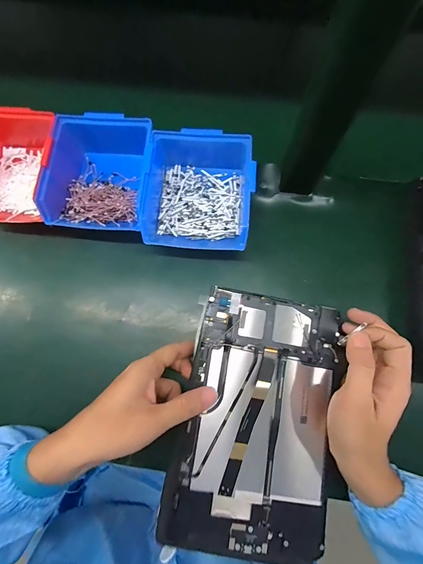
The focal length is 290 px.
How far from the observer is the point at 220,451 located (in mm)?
284

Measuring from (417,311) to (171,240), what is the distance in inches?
12.03

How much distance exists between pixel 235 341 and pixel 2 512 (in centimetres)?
24.1

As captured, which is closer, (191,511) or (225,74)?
(191,511)

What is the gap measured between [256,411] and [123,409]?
13.2 cm

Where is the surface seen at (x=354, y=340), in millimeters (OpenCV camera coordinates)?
(132, 54, 267)

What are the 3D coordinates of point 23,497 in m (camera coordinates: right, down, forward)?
(-0.155, 0.179, 0.239)

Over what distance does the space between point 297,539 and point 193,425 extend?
0.142 metres

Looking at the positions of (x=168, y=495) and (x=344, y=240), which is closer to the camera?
(x=168, y=495)

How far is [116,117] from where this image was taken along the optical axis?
0.351m

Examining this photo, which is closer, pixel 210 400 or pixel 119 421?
pixel 119 421

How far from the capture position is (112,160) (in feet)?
1.355

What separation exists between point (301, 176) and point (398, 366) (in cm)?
22.4

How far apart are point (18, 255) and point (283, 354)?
37.0cm

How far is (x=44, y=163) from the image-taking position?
33.6 centimetres

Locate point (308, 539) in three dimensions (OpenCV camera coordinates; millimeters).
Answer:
(92, 244, 273)

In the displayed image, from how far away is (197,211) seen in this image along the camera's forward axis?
15.08 inches

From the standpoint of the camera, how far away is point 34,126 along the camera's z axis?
1.358 ft

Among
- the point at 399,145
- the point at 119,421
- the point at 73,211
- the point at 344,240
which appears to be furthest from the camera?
the point at 399,145

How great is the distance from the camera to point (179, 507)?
0.877 feet

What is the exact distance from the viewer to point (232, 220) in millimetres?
379

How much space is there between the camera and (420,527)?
239 millimetres

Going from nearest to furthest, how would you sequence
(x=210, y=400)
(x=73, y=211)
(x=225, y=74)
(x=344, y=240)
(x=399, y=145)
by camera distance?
(x=210, y=400) < (x=73, y=211) < (x=344, y=240) < (x=399, y=145) < (x=225, y=74)
